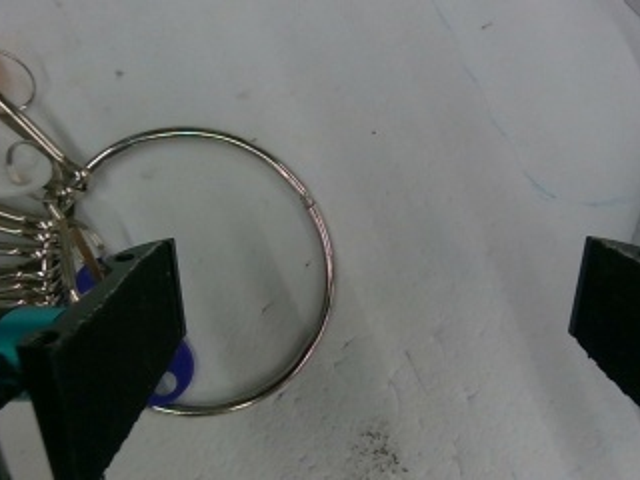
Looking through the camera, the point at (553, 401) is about 14.5 centimeters away.
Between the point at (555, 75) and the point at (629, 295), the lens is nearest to the point at (629, 295).
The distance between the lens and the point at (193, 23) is 13.4 centimeters.
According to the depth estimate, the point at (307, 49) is 13.8 centimeters from the camera.
